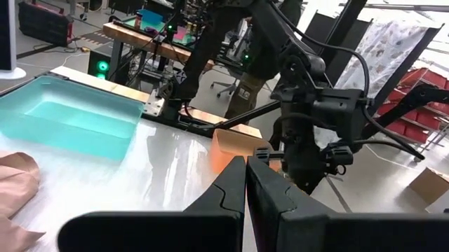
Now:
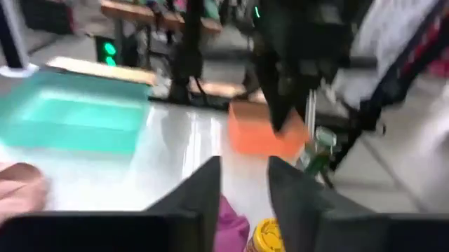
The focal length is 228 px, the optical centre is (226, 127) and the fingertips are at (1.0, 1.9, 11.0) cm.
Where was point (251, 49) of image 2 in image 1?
[236, 86]
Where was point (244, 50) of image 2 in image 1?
[230, 86]
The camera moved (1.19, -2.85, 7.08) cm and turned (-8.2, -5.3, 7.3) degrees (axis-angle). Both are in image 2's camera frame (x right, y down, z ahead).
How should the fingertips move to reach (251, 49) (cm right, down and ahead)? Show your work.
In image 1: (236, 86)
Lens distortion: small
Corrected for the turn = (236, 86) rotated by (8.2, 5.3, -7.3) degrees = (250, 48)
Disparity in x = 250 - 251 = -1 px, too small to triangulate
Estimated depth ≈ 24.7 cm
Right of the camera ≈ 2.8 cm
Down from the camera ≈ -8.6 cm
From the fingertips = (right, down, depth) - fingertips = (2.8, -8.6, 24.7) - (1.0, 1.9, 11.0) = (1.8, -10.5, 13.7) cm
Between the fingers? no
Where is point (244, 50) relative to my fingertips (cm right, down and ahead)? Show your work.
In image 1: (230, 86)
Lens distortion: small
Corrected for the turn = (230, 86) rotated by (8.2, 5.3, -7.3) degrees = (244, 49)
Disparity in y = 49 - 50 = -1 px, too small to triangulate
Estimated depth ≈ 24.7 cm
Right of the camera ≈ 2.0 cm
Down from the camera ≈ -8.5 cm
From the fingertips = (right, down, depth) - fingertips = (2.0, -8.5, 24.7) - (1.0, 1.9, 11.0) = (1.0, -10.4, 13.7) cm
Between the fingers? no
